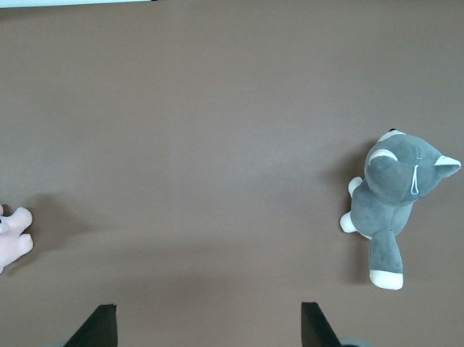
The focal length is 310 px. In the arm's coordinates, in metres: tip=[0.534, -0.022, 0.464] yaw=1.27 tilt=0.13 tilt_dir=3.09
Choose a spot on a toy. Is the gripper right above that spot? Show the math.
Toy: at (404, 167)
Spot straight below the gripper: (230, 226)
Offset right in the image ≈ 0.274 m
Offset up in the image ≈ 0.101 m
Image right, in the arm's axes = (cos(yaw), sin(yaw)) = (cos(1.27), sin(1.27)) = (0.296, 0.955)
Image up, in the arm's axes = (-sin(yaw), cos(yaw)) = (-0.955, 0.296)
Move = offset right × image right + offset up × image up = 0.274 × (0.296, 0.955) + 0.101 × (-0.955, 0.296) = (-0.015, 0.292) m
Goal = tip + move = (0.534, -0.022) + (-0.015, 0.292) = (0.519, 0.270) m
Length of the move = √((-0.015)² + 0.292²) = 0.292 m
Lined up (within 0.02 m)? 0.292 ≥ 0.02, so no
